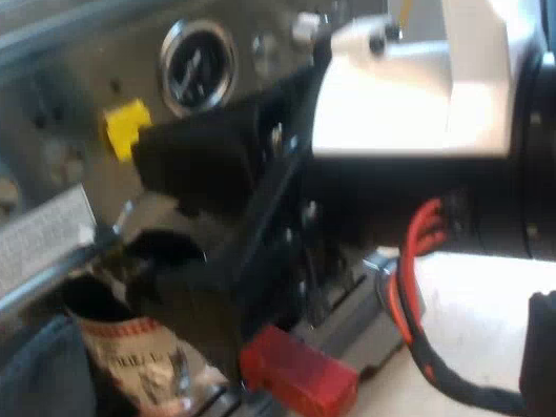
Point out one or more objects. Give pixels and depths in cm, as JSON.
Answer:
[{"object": "mug", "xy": [138, 359], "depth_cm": 35.0}, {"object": "round black-faced pressure gauge", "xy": [198, 65], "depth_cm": 28.2}, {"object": "slotted metal tray", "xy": [244, 413], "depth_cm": 39.7}, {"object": "bright red block", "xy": [301, 374], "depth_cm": 24.6}, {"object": "small yellow button", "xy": [125, 128], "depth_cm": 25.8}, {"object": "brushed-steel espresso machine", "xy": [54, 77], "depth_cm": 23.0}]

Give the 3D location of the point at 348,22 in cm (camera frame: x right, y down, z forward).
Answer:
(3.9, -10.4, 35.8)

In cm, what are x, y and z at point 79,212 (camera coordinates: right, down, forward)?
(-7.9, 0.2, 25.7)

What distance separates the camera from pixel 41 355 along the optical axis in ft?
0.346

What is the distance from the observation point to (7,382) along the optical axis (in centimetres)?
9.6

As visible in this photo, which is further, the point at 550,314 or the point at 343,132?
the point at 343,132

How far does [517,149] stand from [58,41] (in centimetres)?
16.2

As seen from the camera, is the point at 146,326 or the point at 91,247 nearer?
the point at 91,247

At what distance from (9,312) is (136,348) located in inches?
4.29

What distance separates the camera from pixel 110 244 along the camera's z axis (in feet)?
0.902

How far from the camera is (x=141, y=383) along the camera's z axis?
1.203 feet

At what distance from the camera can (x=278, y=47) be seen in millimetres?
319

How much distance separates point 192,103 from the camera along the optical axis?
287 mm

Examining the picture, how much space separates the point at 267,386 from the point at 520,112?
152mm

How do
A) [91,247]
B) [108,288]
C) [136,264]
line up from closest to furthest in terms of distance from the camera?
[91,247] < [136,264] < [108,288]

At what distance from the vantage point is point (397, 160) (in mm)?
160

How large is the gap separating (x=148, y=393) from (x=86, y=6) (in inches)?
9.02

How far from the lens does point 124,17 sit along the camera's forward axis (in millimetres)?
246
